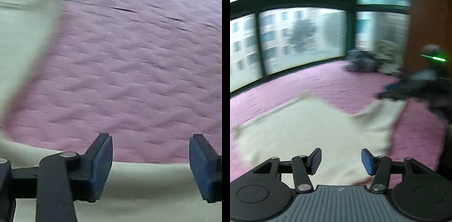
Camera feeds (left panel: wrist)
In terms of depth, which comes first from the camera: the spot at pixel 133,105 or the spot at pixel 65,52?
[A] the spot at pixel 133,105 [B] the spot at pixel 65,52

A

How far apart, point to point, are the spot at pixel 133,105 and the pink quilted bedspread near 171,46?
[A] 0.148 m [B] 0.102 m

B

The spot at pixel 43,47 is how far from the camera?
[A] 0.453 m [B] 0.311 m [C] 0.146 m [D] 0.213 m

B

